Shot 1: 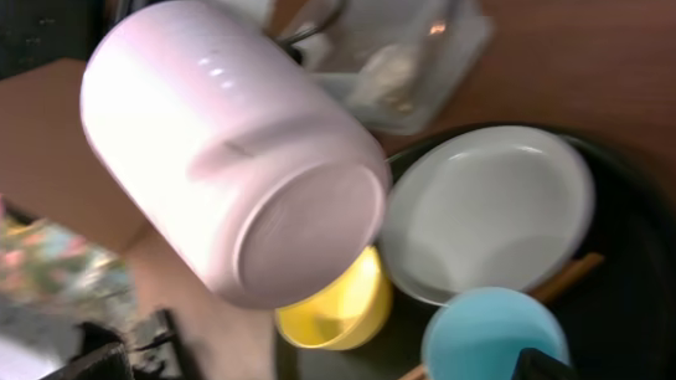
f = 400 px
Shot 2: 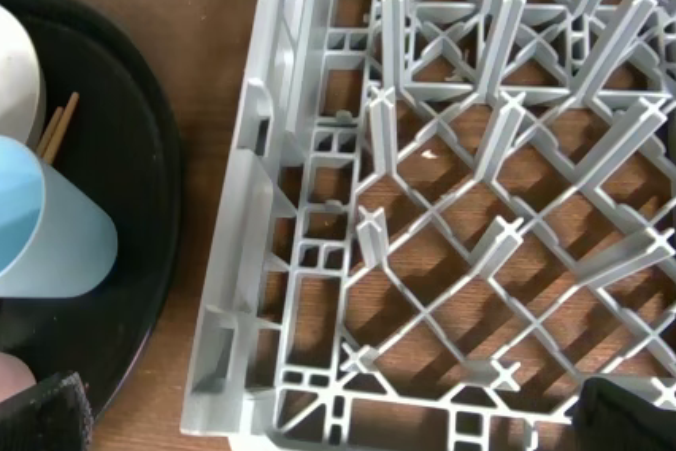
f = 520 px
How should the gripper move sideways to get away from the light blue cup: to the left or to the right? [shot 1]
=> Left.
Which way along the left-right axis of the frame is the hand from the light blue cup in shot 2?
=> Right.
